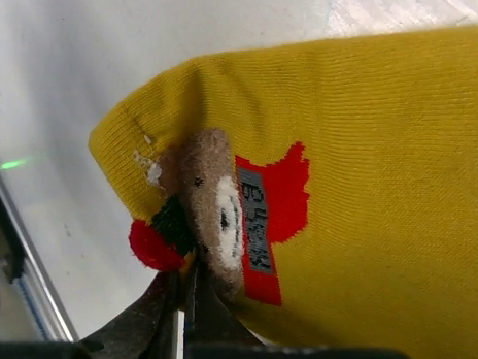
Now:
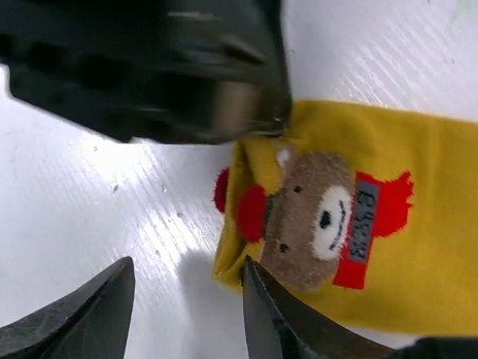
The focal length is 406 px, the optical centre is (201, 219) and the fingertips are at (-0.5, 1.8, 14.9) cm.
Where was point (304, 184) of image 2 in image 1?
[201, 174]
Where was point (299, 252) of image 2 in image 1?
[214, 256]
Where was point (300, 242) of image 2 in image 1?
[213, 246]
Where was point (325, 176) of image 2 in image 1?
[214, 163]
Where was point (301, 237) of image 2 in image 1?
[212, 240]
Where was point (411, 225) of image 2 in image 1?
[312, 225]
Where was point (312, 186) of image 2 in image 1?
[208, 176]
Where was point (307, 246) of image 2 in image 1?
[218, 250]
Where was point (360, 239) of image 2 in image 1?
[257, 245]
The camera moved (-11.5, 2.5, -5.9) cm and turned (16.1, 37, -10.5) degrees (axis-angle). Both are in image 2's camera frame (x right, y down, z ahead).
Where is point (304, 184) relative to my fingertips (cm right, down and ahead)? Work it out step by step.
Same point in image 1: (201, 174)
Lens distortion: small
With the camera's turn undone = (201, 174) rotated by (-16.1, -37, 10.5) degrees = (-107, 268)
Parallax in x = -107 - 304 = -411 px
Pixels from centre = -107 - 201 = -308 px
Depth = (focal length * move right - pixels from centre * move ahead) / parallax = (406 * (-11.5) - (-308) * (-5.9)) / (-411) = (-4669 - 1817.2) / (-411) = -6486.2 / (-411) = 15.8 cm
Right of the camera = (x - centre x) * depth / focal length = (304 - 201) * 15.8 / 406 = 4.0 cm
Down from the camera = (y - centre y) * depth / focal length = (184 - 219) * 15.8 / 406 = -1.4 cm
Offset = (right, down, depth) - fingertips = (4.0, -1.4, 15.8) - (-0.5, 1.8, 14.9) = (4.5, -3.2, 0.9) cm
Between the fingers? no
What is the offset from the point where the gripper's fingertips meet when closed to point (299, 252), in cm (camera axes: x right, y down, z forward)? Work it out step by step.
Same point in image 1: (214, 256)
Lens distortion: small
With the camera's turn undone = (214, 256) rotated by (-16.1, -37, 10.5) degrees = (-121, 378)
Parallax in x = -121 - 299 = -420 px
Pixels from centre = -121 - 201 = -322 px
Depth = (focal length * move right - pixels from centre * move ahead) / parallax = (406 * (-11.5) - (-322) * (-5.9)) / (-420) = (-4669 - 1899.8) / (-420) = -6568.8 / (-420) = 15.6 cm
Right of the camera = (x - centre x) * depth / focal length = (299 - 201) * 15.6 / 406 = 3.8 cm
Down from the camera = (y - centre y) * depth / focal length = (252 - 219) * 15.6 / 406 = 1.3 cm
Offset = (right, down, depth) - fingertips = (3.8, 1.3, 15.6) - (-0.5, 1.8, 14.9) = (4.3, -0.5, 0.7) cm
Between the fingers? maybe
